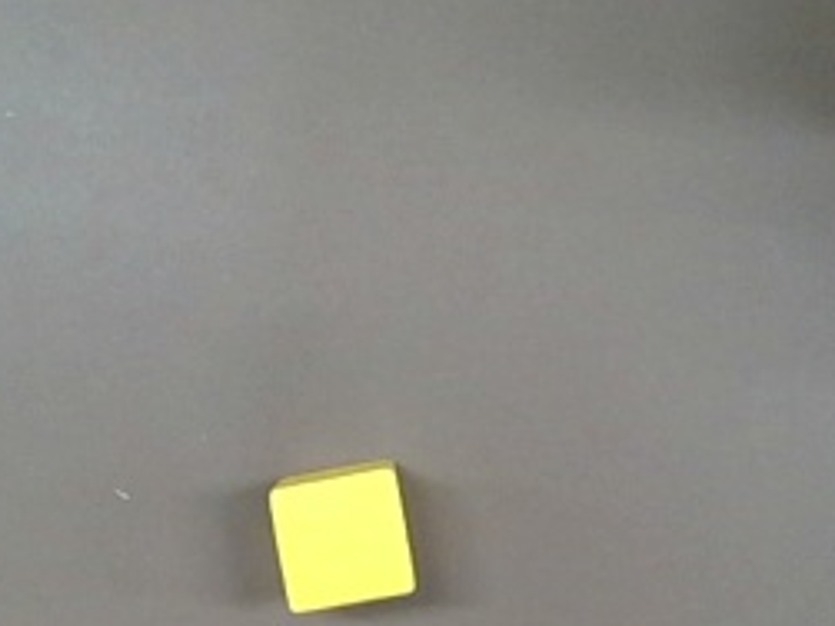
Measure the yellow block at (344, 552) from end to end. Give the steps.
Actual size: about 5.3 cm
Edge pixels: (330, 469), (354, 604)
Apparent size = sqrt((354 - 330)^2 + (604 - 469)^2) = 137 px
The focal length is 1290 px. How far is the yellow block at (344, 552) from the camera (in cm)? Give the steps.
Distance from the camera = focal length * actual size / apparent size = 1290 * 5.3 / 137 = 49.9 cm
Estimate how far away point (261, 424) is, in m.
0.541
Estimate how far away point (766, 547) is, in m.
0.538
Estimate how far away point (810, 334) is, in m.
0.529
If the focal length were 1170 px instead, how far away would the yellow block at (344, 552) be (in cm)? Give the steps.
Distance from the camera = focal length * actual size / apparent size = 1170 * 5.3 / 137 = 45.3 cm
